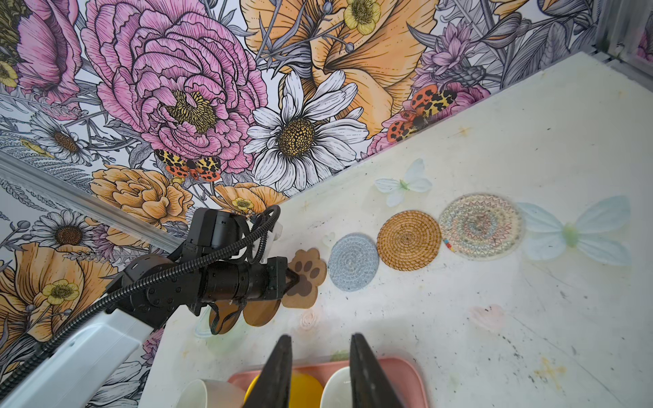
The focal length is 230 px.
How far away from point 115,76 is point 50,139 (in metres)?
0.272

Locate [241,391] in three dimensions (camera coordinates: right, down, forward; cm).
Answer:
(-13.9, 29.0, 40.5)

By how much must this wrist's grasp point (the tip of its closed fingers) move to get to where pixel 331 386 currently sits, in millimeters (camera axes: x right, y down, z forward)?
(15, 137, 176)

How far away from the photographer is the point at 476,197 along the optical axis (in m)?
0.367

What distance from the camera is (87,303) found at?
0.624 metres

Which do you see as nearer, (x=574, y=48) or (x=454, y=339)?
(x=454, y=339)

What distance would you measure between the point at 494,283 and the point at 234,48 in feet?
1.765

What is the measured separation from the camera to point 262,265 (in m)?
0.394

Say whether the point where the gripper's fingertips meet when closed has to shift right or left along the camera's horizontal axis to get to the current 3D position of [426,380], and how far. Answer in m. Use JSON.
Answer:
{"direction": "right", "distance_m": 0.139}

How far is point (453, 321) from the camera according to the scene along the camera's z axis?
30.9 cm

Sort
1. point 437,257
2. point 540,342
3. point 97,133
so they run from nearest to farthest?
point 540,342
point 437,257
point 97,133

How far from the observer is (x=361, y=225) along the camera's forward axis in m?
0.471

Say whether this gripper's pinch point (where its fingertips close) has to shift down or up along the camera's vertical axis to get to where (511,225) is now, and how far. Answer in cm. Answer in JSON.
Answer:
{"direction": "up", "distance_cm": 3.8}

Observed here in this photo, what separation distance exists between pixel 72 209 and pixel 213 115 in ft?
1.736

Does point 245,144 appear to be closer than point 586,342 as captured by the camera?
No

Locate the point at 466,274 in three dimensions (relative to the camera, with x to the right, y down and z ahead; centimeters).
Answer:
(21.0, 7.8, 32.6)

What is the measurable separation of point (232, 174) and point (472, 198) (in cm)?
55.6

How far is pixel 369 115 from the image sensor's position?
19.81 inches

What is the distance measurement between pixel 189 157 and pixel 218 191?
0.403 feet

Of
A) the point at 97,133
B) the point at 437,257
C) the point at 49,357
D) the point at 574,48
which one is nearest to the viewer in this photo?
the point at 49,357

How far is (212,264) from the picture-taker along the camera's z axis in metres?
0.326

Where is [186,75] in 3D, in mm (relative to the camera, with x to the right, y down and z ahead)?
(-256, -253, 439)

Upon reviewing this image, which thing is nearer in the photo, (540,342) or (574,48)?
(540,342)

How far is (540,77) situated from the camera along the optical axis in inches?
16.14

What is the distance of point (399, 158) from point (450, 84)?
0.162m

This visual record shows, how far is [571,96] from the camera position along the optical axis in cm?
36.4

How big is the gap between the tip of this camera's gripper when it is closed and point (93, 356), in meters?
0.277
